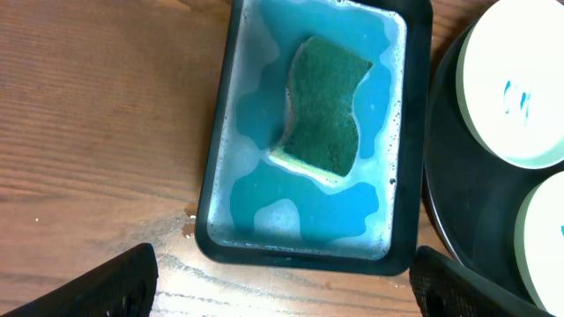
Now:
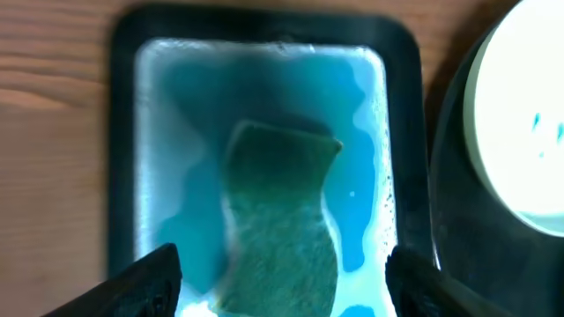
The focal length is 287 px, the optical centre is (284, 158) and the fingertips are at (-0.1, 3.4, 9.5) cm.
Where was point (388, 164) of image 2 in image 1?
[399, 92]
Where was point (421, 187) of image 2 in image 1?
[421, 103]
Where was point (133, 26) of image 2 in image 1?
out of view
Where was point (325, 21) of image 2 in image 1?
out of view
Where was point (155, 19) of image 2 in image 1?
out of view
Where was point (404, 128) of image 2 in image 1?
[414, 69]
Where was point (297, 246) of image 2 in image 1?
[335, 121]
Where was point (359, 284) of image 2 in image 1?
[368, 170]
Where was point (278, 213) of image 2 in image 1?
[326, 96]
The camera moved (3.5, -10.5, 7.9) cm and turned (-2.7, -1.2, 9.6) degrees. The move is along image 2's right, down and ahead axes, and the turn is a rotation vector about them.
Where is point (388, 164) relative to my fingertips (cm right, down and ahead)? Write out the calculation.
Match in image 1: (399, 92)
Lens distortion: small
Without the rotation = (399, 92) rotated by (2.7, 1.2, -9.6) degrees = (394, 58)
Shift in y = 58 - 164 = -106 px
Pixels from centre = 58 - 158 = -100 px
Depth = (focal length · move down - pixels from centre · move ahead) / shift = (287 · (-10.5) - (-100) · 7.9) / (-106) = (-3013.5 - (-790)) / (-106) = -2223.5 / (-106) = 21.0 cm
Right of the camera = (x - centre x) · depth / focal length = (388 - 284) · 21.0 / 287 = 7.6 cm
Down from the camera = (y - centre y) · depth / focal length = (164 - 158) · 21.0 / 287 = 0.4 cm
From the fingertips = (right, down, depth) - fingertips = (7.6, 0.4, 21.0) - (-0.1, 3.4, 9.5) = (7.7, -3.0, 11.5) cm
Would closing now pinch that exact spot? no
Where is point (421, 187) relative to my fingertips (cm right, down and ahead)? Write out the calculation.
Match in image 1: (421, 103)
Lens distortion: small
Without the rotation = (421, 103) rotated by (2.7, 1.2, -9.6) degrees = (418, 65)
Shift in y = 65 - 187 = -122 px
Pixels from centre = 65 - 158 = -93 px
Depth = (focal length · move down - pixels from centre · move ahead) / shift = (287 · (-10.5) - (-93) · 7.9) / (-122) = (-3013.5 - (-734.7)) / (-122) = -2278.8 / (-122) = 18.7 cm
Right of the camera = (x - centre x) · depth / focal length = (421 - 284) · 18.7 / 287 = 8.9 cm
Down from the camera = (y - centre y) · depth / focal length = (187 - 158) · 18.7 / 287 = 1.9 cm
From the fingertips = (right, down, depth) - fingertips = (8.9, 1.9, 18.7) - (-0.1, 3.4, 9.5) = (9.0, -1.5, 9.2) cm
Would closing now pinch that exact spot? no
